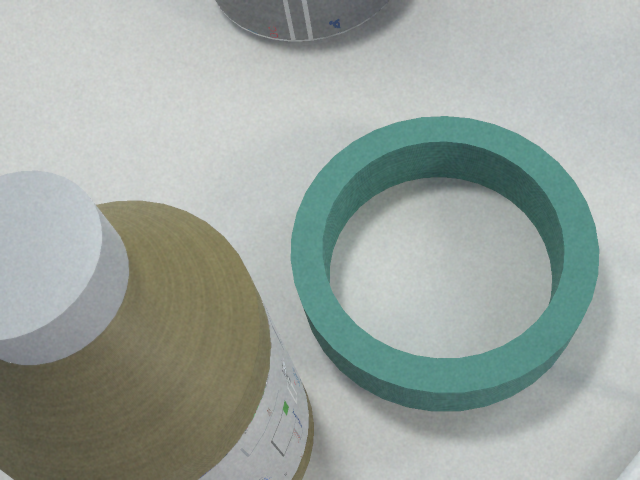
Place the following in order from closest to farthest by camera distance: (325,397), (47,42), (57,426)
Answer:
(57,426) → (325,397) → (47,42)

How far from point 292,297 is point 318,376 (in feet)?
0.098

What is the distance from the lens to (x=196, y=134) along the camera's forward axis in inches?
11.87

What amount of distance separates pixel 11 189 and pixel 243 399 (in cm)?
6.0

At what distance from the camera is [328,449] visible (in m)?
0.243

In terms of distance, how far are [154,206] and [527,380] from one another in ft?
0.425

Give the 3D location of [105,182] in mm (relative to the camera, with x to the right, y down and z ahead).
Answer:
(-83, -22, 296)

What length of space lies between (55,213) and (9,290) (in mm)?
14

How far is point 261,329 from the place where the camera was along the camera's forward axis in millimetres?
161

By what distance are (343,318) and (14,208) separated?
127 mm

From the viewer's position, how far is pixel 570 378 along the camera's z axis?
0.245 m

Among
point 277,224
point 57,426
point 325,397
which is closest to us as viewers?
point 57,426

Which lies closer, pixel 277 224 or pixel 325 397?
pixel 325 397

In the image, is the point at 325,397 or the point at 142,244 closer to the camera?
the point at 142,244

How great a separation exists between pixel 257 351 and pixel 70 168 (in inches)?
6.90

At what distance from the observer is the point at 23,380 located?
13.4 centimetres

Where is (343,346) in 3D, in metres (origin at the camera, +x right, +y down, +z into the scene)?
(0.007, 0.032, 0.232)

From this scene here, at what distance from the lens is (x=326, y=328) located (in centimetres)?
23.5

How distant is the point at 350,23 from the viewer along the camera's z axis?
0.307 meters

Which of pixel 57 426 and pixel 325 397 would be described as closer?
pixel 57 426

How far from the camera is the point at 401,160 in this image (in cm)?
26.8

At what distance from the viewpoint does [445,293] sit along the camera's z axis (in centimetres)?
26.2

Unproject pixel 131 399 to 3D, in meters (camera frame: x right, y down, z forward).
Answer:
(-0.034, 0.029, 0.139)
